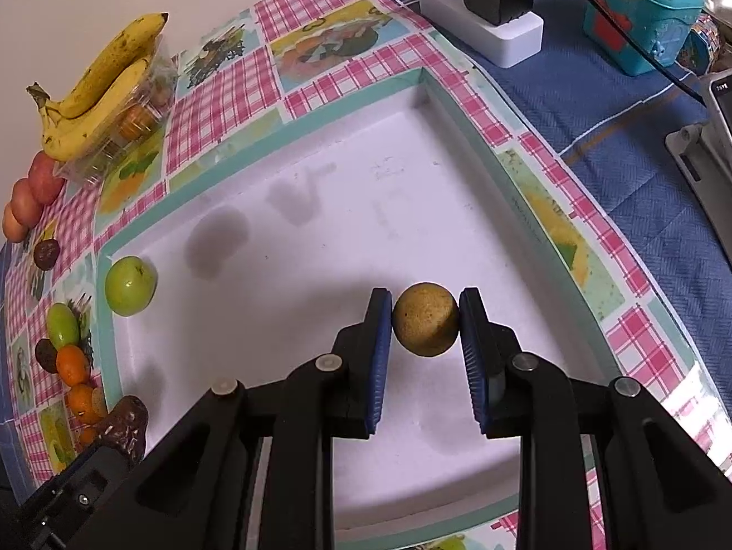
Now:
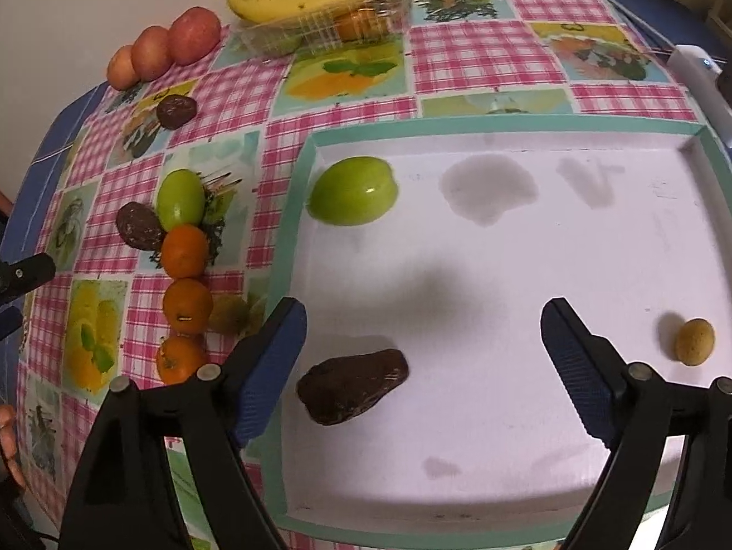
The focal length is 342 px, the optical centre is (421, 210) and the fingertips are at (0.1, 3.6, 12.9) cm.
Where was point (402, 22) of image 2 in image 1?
[171, 100]
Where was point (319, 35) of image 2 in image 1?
[112, 146]
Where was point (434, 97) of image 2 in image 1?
[176, 173]
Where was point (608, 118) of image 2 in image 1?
[310, 117]
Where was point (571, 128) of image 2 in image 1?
[273, 148]
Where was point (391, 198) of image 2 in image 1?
[151, 283]
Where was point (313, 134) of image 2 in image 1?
[101, 250]
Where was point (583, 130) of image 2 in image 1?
[285, 144]
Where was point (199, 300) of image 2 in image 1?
[85, 397]
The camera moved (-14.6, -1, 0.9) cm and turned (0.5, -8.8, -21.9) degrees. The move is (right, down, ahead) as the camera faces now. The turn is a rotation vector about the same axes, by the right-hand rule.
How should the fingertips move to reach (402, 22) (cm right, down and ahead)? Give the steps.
Match in image 1: (171, 100)
Lens distortion: too large to triangulate
Estimated depth ≈ 28.9 cm
Right of the camera ≈ -1.8 cm
Down from the camera ≈ -17.8 cm
Offset = (right, down, depth) − fingertips = (-1.8, -17.8, 28.9) − (0.1, 3.6, 12.9) = (-1.9, -21.4, 16.0) cm
Would closing now pinch that exact spot? no
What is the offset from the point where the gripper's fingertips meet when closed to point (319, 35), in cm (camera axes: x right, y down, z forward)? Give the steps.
Match in image 1: (112, 146)
Lens distortion: too large to triangulate
Estimated depth ≈ 28.0 cm
Right of the camera ≈ -9.5 cm
Down from the camera ≈ -16.3 cm
Offset = (right, down, depth) − fingertips = (-9.5, -16.3, 28.0) − (0.1, 3.6, 12.9) = (-9.6, -19.9, 15.1) cm
Would closing now pinch that exact spot? no
